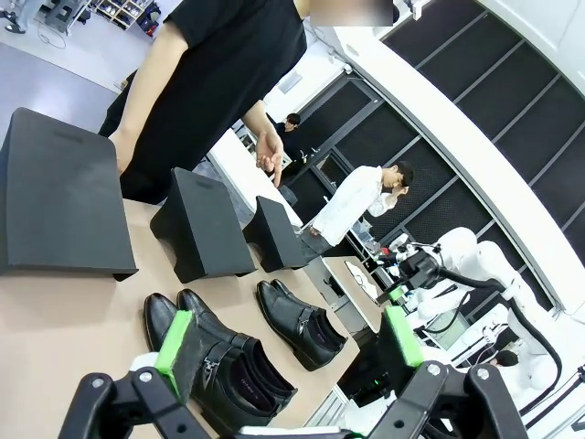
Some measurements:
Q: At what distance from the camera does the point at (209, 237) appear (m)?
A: 0.688 m
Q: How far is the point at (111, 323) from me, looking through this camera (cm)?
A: 42.2 cm
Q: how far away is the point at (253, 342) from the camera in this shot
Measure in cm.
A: 51.1 cm
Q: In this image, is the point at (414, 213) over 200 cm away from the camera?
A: yep
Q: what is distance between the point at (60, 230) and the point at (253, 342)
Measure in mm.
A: 337 mm
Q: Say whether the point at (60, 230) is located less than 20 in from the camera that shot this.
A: yep
